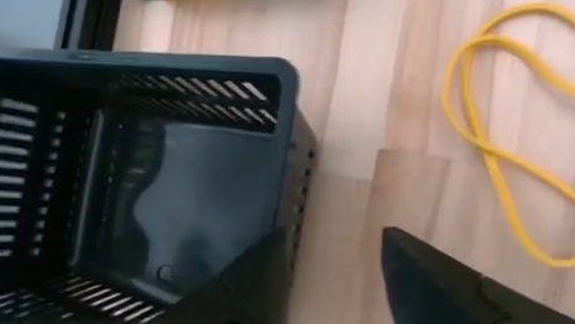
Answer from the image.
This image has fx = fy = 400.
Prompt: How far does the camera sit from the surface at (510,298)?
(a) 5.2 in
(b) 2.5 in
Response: b

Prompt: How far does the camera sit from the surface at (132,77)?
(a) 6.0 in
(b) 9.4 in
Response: a

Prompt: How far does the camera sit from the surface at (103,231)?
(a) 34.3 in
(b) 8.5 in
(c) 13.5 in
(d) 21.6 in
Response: b

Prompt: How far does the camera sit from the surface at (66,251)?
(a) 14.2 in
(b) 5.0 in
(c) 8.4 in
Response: c

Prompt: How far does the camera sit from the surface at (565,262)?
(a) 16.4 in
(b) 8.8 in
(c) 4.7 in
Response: c

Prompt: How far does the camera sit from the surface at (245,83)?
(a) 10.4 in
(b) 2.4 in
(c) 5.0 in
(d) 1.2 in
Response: c

